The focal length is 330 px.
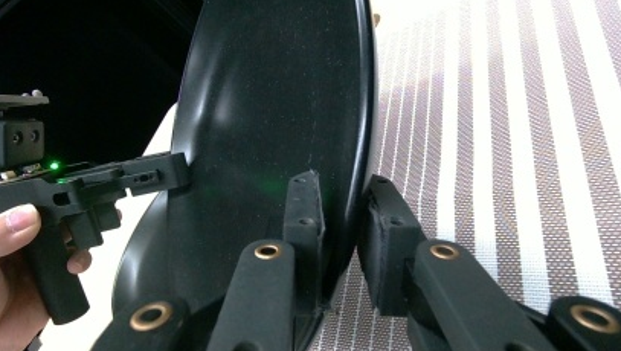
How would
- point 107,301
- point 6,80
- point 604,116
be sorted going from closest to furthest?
point 604,116
point 107,301
point 6,80

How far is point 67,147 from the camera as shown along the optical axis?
127.6 cm

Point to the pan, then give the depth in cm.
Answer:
(269, 109), 18.2 cm

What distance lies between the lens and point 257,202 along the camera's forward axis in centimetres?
17.7

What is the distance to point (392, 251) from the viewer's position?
74 mm

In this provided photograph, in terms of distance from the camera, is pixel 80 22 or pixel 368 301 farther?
pixel 80 22

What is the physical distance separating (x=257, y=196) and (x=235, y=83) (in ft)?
0.270

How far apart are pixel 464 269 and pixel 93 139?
1.579 metres

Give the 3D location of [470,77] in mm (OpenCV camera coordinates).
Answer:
(128, -79, 265)

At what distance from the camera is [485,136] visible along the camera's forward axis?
0.228m

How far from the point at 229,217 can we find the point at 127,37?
61.93 inches

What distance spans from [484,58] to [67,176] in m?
0.321

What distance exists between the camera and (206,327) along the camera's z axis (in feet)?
0.204

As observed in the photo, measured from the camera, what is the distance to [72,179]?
0.200 m

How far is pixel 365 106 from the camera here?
0.083 metres

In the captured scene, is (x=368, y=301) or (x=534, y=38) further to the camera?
(x=534, y=38)

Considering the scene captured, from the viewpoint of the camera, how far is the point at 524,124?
0.215m

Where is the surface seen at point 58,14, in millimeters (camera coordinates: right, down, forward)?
(-954, -611, 1247)
